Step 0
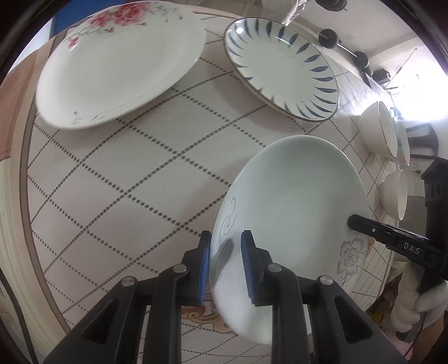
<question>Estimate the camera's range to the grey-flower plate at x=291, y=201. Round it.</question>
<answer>15 cm</answer>
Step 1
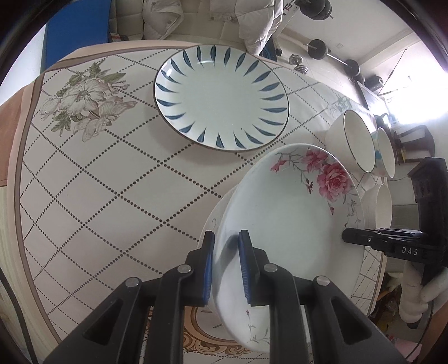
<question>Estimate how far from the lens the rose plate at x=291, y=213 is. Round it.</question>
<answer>17 cm</answer>
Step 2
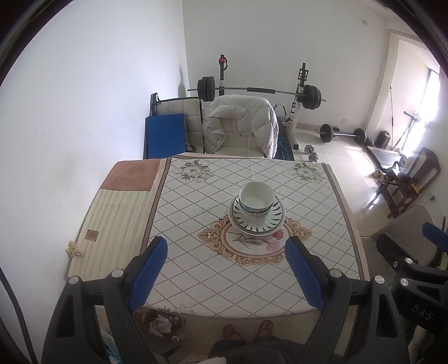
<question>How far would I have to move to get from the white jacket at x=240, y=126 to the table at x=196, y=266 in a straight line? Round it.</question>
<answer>104 cm</answer>
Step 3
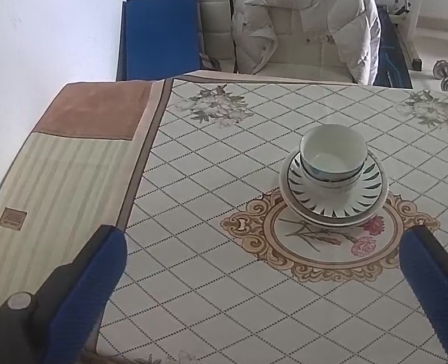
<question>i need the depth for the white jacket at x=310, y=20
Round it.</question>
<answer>118 cm</answer>
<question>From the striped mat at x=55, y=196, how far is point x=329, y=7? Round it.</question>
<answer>110 cm</answer>
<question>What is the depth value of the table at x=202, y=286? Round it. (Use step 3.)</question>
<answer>57 cm</answer>
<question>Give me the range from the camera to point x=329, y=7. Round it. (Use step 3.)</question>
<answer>112 cm</answer>
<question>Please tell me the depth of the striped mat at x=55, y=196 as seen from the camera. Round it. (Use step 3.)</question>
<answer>71 cm</answer>
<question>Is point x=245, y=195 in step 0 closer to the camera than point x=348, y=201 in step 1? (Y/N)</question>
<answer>Y</answer>
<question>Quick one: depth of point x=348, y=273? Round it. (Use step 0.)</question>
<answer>15 cm</answer>
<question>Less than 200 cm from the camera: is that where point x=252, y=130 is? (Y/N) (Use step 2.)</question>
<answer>Y</answer>
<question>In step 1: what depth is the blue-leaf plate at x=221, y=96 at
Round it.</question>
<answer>21 cm</answer>
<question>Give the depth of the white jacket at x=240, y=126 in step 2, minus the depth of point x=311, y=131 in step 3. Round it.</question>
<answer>64 cm</answer>
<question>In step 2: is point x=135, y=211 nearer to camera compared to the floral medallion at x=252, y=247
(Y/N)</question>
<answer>N</answer>
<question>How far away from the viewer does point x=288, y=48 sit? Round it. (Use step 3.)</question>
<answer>130 cm</answer>
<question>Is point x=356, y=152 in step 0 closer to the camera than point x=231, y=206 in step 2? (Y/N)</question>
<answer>Y</answer>
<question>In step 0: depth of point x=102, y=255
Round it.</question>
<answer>13 cm</answer>
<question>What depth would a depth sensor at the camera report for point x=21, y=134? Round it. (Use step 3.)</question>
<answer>80 cm</answer>
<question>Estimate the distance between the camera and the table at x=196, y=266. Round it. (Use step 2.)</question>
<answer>50 cm</answer>
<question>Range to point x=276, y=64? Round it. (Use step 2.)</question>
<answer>170 cm</answer>
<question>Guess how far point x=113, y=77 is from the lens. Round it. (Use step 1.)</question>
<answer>17 cm</answer>
